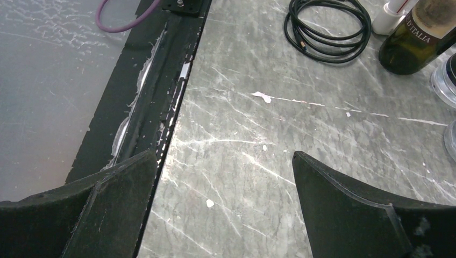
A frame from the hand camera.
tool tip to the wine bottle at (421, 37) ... 362 millimetres
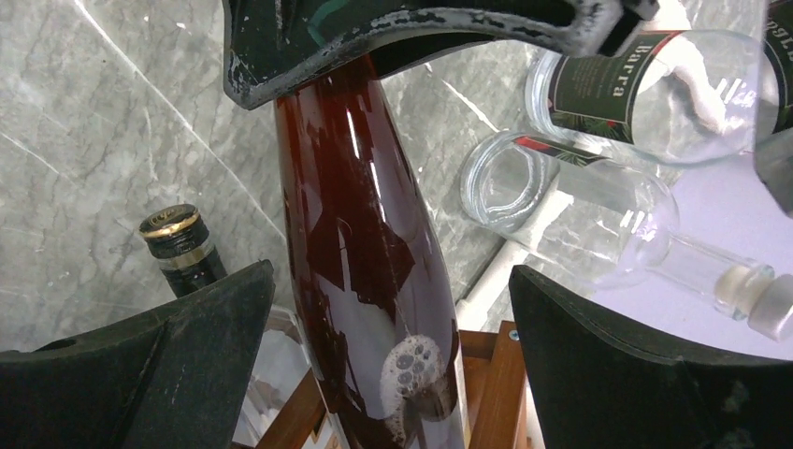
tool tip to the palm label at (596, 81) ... 241 millimetres
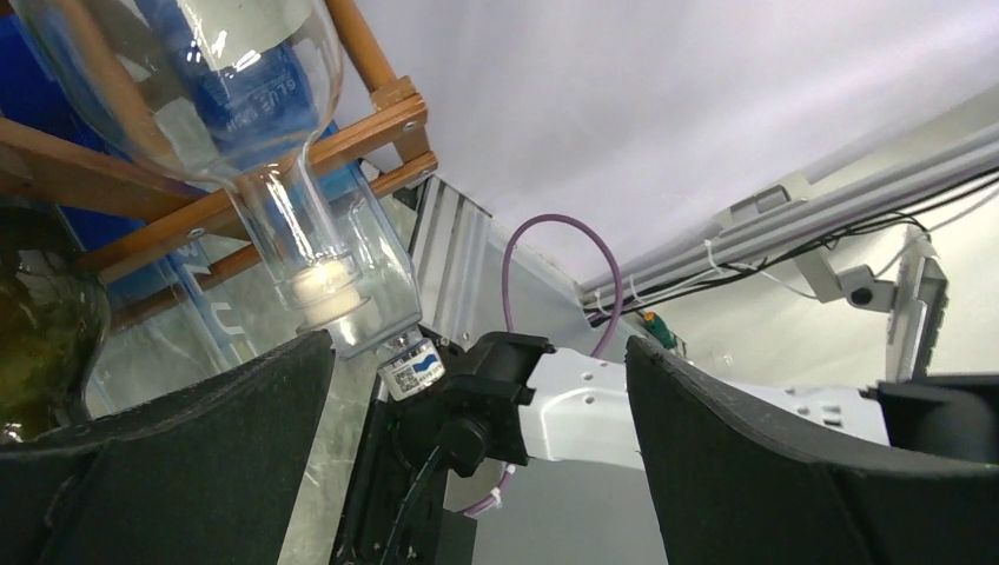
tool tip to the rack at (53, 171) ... 130 millimetres
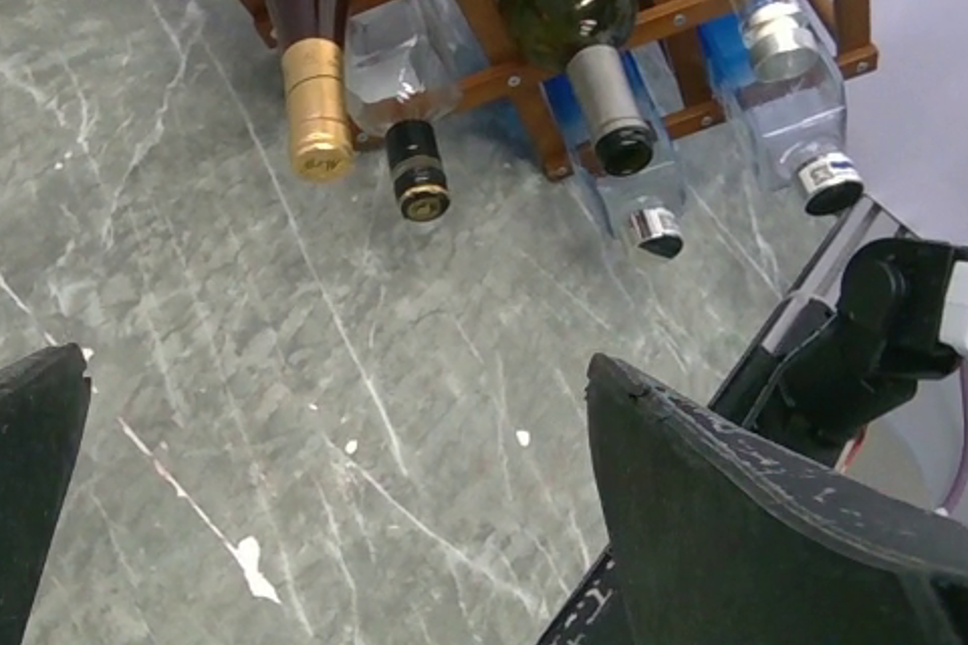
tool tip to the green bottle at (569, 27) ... 368 millimetres
